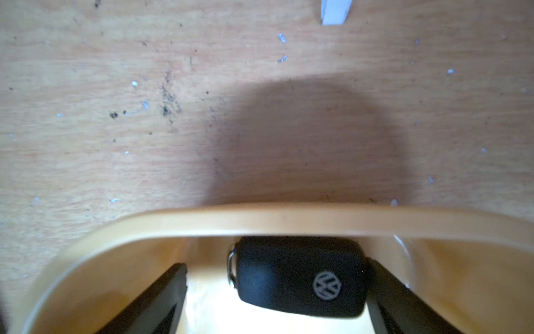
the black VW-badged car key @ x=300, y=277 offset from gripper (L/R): right: 0.013 m
